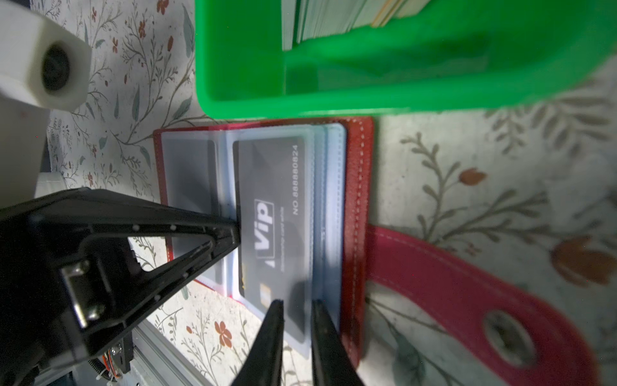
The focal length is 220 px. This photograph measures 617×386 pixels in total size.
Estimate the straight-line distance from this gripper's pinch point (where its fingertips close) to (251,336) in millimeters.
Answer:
66

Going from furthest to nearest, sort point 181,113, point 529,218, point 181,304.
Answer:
point 181,304 → point 181,113 → point 529,218

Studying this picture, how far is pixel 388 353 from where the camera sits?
0.09m

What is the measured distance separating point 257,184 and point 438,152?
77mm

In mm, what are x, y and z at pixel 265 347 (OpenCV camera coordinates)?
(-10, 46, 67)

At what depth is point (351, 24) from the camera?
8.0 centimetres

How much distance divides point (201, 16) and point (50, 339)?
13.0 centimetres

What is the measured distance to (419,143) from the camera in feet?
0.25

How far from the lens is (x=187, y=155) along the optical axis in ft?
0.46

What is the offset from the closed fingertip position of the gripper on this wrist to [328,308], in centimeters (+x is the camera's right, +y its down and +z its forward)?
(1.4, -0.1, 0.1)

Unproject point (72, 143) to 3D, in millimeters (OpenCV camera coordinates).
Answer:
(-337, -63, 322)

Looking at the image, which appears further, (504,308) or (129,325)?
(129,325)

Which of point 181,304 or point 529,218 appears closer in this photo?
point 529,218

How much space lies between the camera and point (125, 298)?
107 millimetres

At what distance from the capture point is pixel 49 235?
0.08 meters

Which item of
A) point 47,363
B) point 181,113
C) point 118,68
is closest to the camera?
point 47,363

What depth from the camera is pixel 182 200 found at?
0.15m

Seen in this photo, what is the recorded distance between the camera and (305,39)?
3.58 inches

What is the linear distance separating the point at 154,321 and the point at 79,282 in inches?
6.62

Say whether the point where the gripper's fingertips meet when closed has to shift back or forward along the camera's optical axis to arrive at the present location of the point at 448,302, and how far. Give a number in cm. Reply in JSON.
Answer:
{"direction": "back", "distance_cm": 1.9}

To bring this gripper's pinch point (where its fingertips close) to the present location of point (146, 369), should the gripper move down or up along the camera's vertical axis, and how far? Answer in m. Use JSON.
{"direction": "down", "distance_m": 0.146}

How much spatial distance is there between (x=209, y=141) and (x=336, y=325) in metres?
0.11

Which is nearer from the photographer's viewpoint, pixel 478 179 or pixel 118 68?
pixel 478 179

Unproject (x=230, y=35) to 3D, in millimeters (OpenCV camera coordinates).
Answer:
(-25, -52, 79)

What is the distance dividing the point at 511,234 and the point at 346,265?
0.05 meters

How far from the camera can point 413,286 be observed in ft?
0.27

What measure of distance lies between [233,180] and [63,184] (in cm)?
45.0
